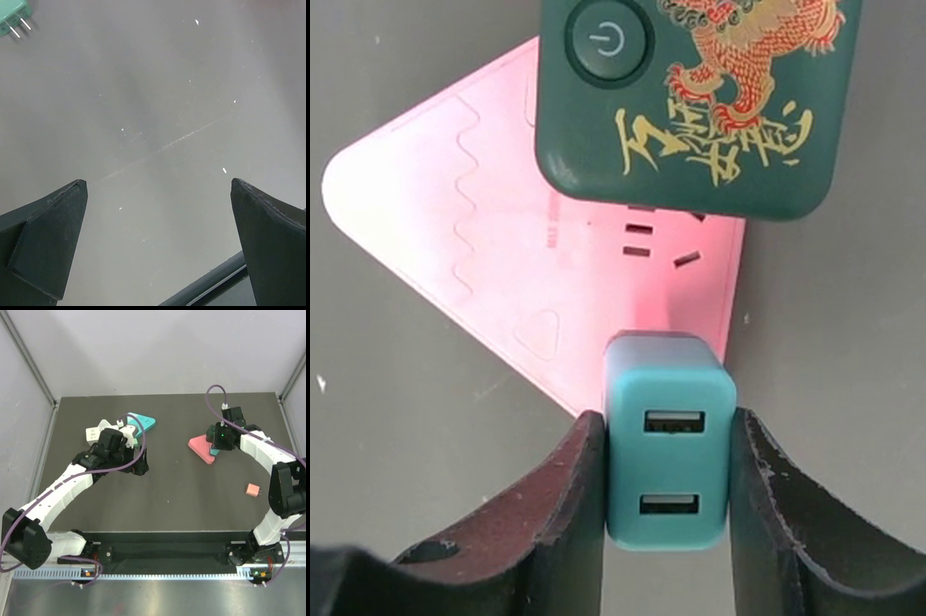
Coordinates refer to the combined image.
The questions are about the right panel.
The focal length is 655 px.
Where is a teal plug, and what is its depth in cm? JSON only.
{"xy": [668, 376], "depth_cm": 12.6}
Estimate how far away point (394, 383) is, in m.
0.247
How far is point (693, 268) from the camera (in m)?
0.194
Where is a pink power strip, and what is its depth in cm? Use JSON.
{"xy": [473, 248], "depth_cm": 18.2}
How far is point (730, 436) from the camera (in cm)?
13.3
